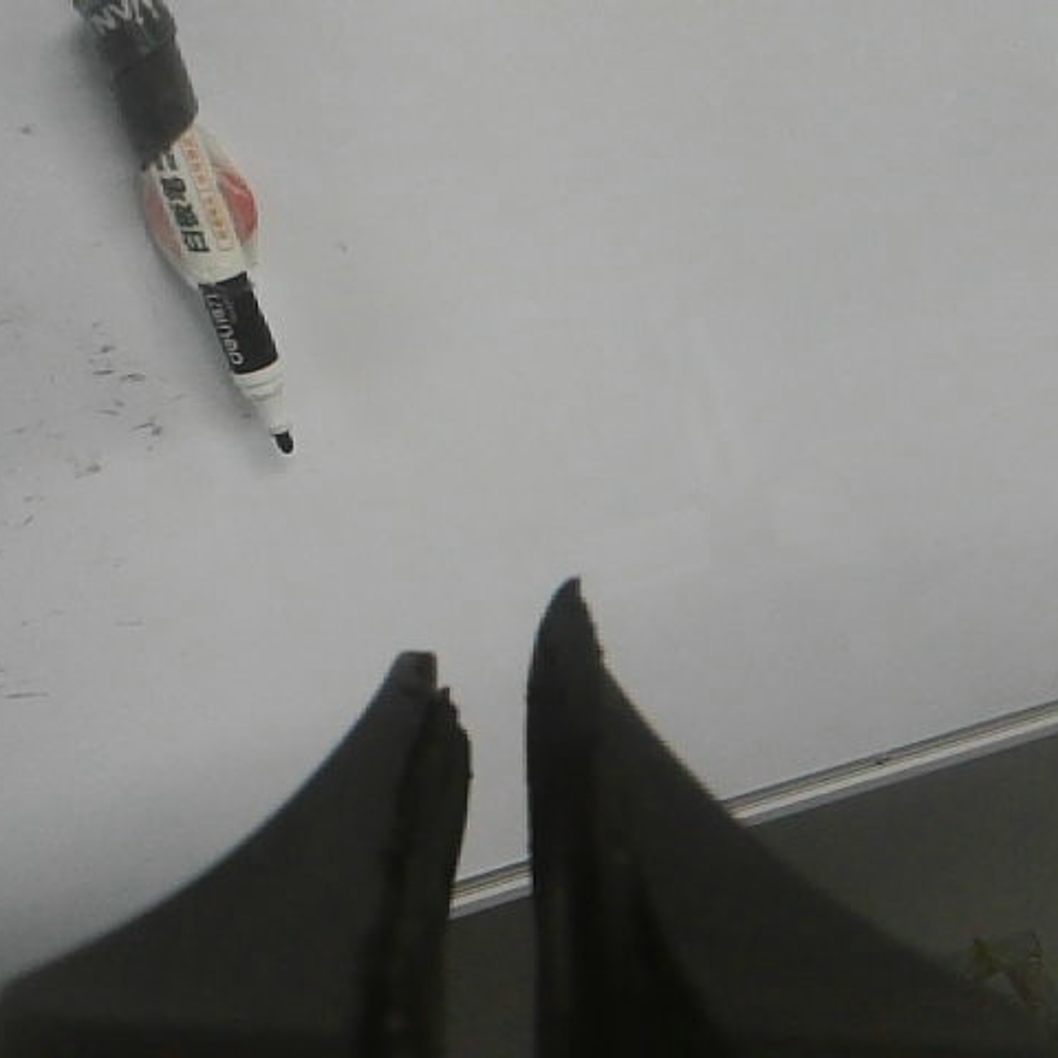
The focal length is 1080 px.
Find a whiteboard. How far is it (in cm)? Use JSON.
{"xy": [770, 318], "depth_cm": 35.9}
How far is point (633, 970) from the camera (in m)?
0.072
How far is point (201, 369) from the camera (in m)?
0.330
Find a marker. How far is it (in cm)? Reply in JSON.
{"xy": [197, 199], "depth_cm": 28.4}
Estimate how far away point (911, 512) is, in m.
0.404
